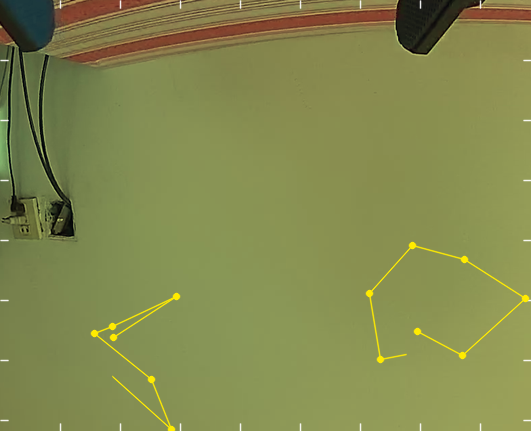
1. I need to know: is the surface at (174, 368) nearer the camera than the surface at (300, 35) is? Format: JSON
{"answer": false}
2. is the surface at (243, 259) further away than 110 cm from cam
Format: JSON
{"answer": false}
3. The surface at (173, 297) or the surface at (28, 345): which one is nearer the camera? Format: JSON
{"answer": "surface at (173, 297)"}
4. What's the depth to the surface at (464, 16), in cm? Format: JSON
{"answer_cm": 48.4}
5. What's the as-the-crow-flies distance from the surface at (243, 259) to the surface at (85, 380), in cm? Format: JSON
{"answer_cm": 45.4}
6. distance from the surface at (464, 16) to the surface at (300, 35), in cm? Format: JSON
{"answer_cm": 24.4}
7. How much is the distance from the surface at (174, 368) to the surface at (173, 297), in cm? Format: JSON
{"answer_cm": 14.2}
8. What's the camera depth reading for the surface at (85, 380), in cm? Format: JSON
{"answer_cm": 76.9}
